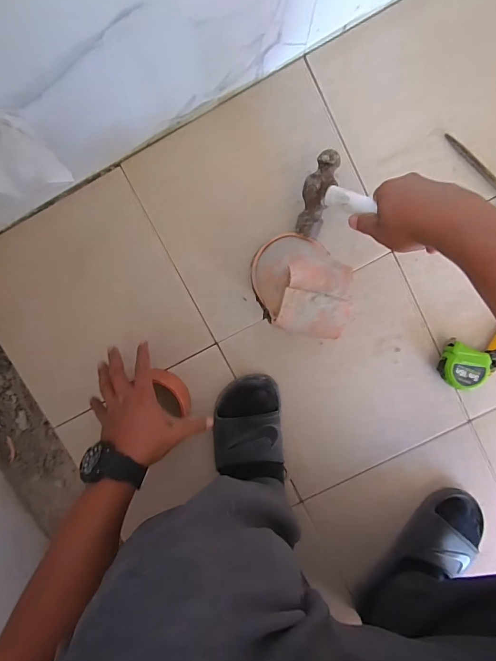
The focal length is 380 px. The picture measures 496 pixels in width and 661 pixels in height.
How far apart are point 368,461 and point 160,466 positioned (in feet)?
1.106

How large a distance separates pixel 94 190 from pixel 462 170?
53.0 centimetres

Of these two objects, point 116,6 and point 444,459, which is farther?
point 444,459

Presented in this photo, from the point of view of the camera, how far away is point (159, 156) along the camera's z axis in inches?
21.83

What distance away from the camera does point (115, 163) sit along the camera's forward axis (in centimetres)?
55.5

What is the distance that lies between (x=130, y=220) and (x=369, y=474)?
55.7cm

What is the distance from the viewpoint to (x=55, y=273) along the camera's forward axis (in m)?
0.560

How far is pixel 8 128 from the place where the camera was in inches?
13.98

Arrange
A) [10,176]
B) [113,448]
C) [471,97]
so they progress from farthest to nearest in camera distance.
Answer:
[471,97]
[113,448]
[10,176]

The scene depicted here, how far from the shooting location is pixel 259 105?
0.545m

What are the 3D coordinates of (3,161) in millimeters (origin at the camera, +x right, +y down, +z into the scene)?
(-224, -154, 351)

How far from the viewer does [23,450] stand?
619 mm

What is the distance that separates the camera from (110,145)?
0.528 meters

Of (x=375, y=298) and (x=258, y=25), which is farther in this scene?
(x=375, y=298)

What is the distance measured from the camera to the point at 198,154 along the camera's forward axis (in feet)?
1.819

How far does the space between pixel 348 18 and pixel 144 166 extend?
0.330 metres

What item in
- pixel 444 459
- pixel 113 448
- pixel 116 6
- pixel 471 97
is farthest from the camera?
pixel 444 459

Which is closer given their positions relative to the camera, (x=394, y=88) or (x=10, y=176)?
(x=10, y=176)

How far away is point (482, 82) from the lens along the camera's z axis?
53.1cm

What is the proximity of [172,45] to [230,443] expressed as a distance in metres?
0.486

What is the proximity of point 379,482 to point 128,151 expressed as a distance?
0.649m

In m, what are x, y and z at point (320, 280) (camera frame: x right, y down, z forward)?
(0.087, -0.059, 0.455)

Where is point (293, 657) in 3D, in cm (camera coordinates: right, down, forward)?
(2.5, 18.3, 20.1)
